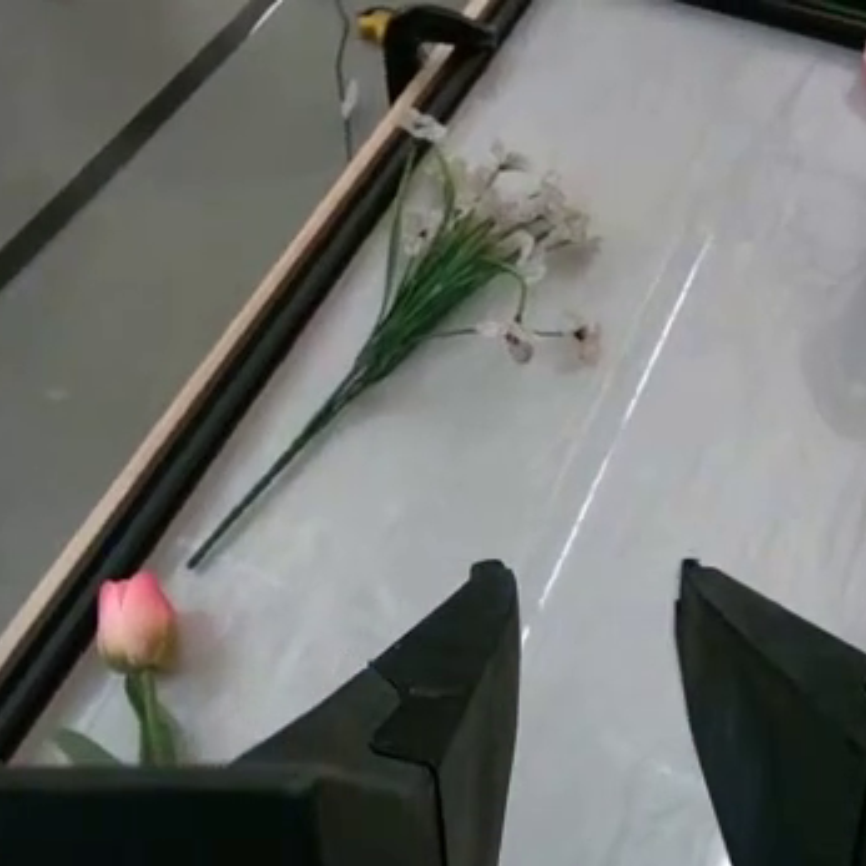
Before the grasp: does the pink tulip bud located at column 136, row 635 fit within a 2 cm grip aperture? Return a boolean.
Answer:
false
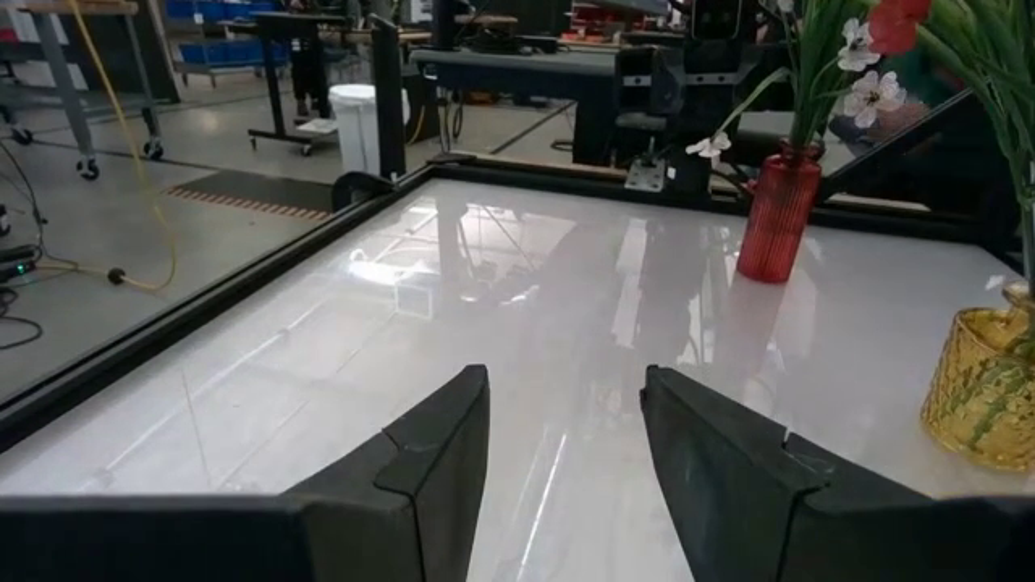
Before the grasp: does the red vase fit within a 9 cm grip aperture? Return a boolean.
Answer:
true
